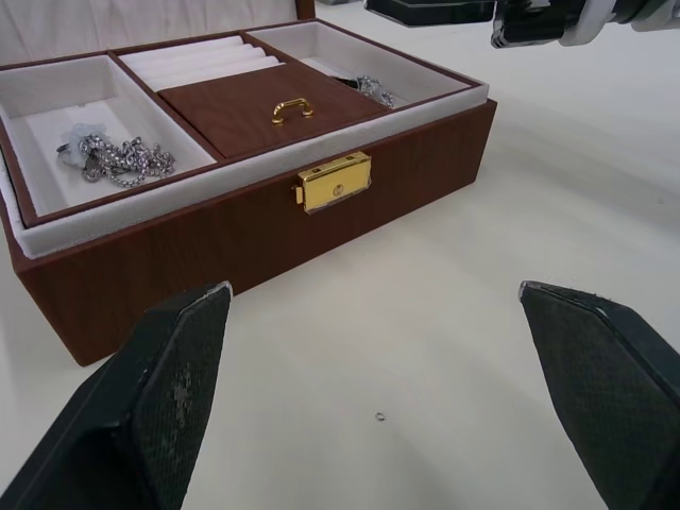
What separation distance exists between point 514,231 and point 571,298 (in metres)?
0.149

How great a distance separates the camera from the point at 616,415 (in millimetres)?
67

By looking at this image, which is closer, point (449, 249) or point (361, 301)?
point (361, 301)

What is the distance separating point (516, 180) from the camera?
0.258 m

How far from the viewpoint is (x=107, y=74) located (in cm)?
24.5

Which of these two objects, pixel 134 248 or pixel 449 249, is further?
pixel 449 249

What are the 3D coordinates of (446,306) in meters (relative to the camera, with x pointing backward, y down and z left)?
(-0.179, 0.023, -0.046)

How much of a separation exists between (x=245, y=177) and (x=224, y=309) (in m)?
0.073

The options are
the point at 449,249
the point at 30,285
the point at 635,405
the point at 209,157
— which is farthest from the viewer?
the point at 449,249

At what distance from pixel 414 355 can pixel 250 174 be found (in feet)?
0.301

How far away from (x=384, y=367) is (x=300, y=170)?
8.2cm

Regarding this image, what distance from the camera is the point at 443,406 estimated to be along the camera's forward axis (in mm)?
144

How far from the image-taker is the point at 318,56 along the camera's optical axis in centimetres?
31.6

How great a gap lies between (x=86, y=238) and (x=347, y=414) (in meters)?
0.101

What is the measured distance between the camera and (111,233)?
133 mm

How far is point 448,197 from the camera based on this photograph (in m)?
0.242

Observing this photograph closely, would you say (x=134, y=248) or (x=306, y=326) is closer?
(x=134, y=248)

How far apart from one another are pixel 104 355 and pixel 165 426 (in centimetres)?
10.9

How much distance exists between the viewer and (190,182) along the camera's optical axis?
142 millimetres

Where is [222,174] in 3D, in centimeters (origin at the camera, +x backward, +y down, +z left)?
(-14.8, -2.8, 4.2)

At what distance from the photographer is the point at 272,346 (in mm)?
161

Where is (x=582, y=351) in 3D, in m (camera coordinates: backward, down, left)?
(-0.075, 0.018, -0.044)

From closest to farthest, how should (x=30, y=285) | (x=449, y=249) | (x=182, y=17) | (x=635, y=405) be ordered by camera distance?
(x=635, y=405), (x=30, y=285), (x=449, y=249), (x=182, y=17)
